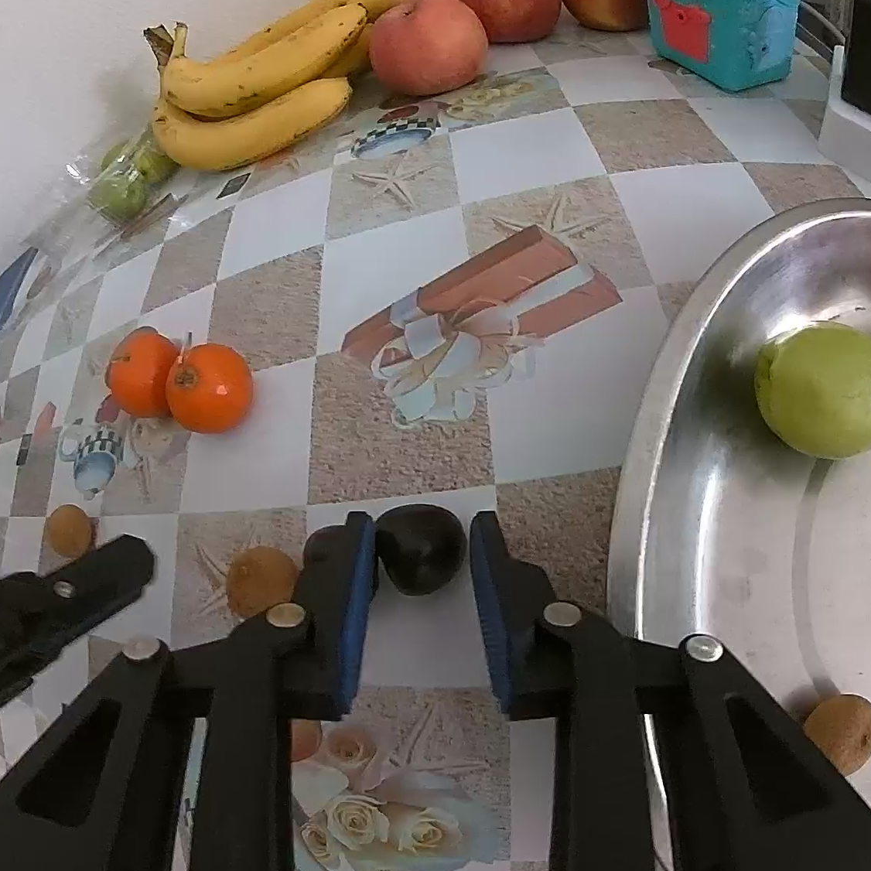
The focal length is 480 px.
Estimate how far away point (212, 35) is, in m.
0.296
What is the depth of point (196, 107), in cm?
25.6
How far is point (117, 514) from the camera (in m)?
0.197
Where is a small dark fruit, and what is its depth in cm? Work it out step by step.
Position in the image: (423, 554)
Edge pixels: (420, 504), (420, 596)
Apparent size = 596 - 504 = 92 px
Actual size ≈ 2.6 cm
Depth = focal length * actual size / apparent size = 480 * 2.6 / 92 = 13.6 cm
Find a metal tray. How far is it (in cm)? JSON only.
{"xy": [651, 492], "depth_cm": 9.7}
